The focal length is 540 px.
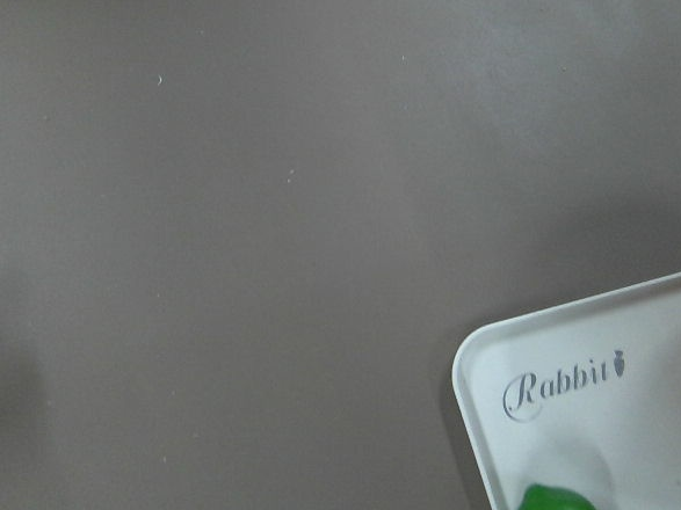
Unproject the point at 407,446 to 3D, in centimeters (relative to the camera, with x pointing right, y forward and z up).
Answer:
(4.1, 32.8, -11.7)

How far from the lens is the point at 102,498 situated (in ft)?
1.04

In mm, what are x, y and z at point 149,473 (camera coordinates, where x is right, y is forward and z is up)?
(-113, 321, -129)

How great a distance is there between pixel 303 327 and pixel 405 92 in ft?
0.62

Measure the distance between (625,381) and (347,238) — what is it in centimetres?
20.2

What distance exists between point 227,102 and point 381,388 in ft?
0.76

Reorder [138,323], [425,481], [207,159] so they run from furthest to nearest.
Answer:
[207,159] > [138,323] > [425,481]

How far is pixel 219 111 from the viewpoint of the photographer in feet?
1.29

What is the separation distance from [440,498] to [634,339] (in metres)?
0.16

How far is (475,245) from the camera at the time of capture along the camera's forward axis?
1.203ft

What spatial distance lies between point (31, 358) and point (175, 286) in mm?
96

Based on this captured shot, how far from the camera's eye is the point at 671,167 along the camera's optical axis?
387 millimetres

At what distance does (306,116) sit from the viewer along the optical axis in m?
0.39

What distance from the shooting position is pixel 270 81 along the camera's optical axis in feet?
1.32

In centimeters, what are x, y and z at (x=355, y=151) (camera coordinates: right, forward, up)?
(1.1, 38.6, 7.4)

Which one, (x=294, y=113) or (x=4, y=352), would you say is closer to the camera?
(x=4, y=352)

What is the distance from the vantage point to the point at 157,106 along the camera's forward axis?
0.39m

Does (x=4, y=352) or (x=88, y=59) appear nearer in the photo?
(x=4, y=352)

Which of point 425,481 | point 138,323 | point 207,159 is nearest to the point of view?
point 425,481

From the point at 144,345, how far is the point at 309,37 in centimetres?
25.5

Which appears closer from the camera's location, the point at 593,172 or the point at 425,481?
the point at 425,481

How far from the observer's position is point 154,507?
31.6 centimetres

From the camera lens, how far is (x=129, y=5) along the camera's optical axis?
1.376 ft
